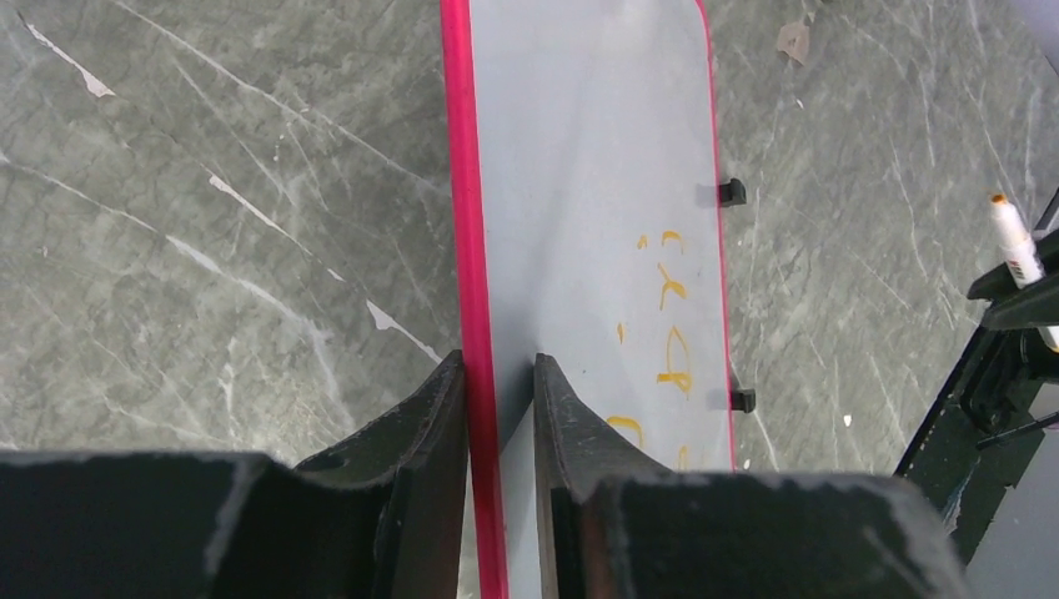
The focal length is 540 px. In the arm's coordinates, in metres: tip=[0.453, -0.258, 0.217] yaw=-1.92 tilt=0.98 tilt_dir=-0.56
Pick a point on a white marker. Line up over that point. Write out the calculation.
White marker: at (1017, 242)
Spot straight below the gripper: (506, 365)
Error right in the picture ≈ 0.209 m
Error up in the picture ≈ 0.048 m
Picture right, in the arm's axes = (cos(yaw), sin(yaw)) = (cos(-1.92), sin(-1.92)) = (-0.342, -0.940)
Picture up, in the arm's axes = (-sin(yaw), cos(yaw)) = (0.940, -0.342)
Move = error right · picture right + error up · picture up = 0.209 · (-0.342, -0.940) + 0.048 · (0.940, -0.342) = (-0.026, -0.213) m
New position = tip + move = (0.453, -0.258) + (-0.026, -0.213) = (0.427, -0.471) m
Distance to move = √((-0.026)² + (-0.213)²) = 0.215 m
Lined up already (within 0.02 m)? 0.215 ≥ 0.02, so no
